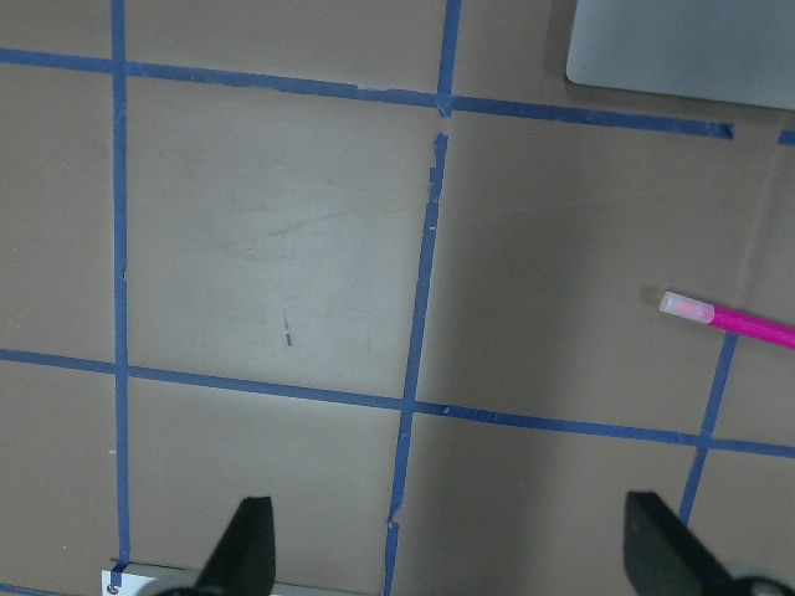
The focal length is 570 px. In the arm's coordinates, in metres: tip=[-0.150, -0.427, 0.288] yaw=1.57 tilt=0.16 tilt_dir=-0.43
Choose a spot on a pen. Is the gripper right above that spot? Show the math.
Pen: at (727, 318)
Where the gripper would land: (441, 281)
Offset right in the image ~ 0.212 m
Offset up in the image ~ -0.024 m
Image right, in the arm's axes = (cos(yaw), sin(yaw)) = (cos(1.57), sin(1.57)) = (0.001, 1.000)
Image up, in the arm's axes = (-sin(yaw), cos(yaw)) = (-1.000, 0.001)
Move = offset right * image right + offset up * image up = 0.212 * (0.001, 1.000) + (-0.024) * (-1.000, 0.001) = (0.024, 0.212) m
New position = tip + move = (-0.150, -0.427) + (0.024, 0.212) = (-0.126, -0.215) m
Distance to move = sqrt(0.024**2 + 0.212**2) = 0.213 m
Lined up (within 0.02 m)? 0.213 >= 0.02, so no
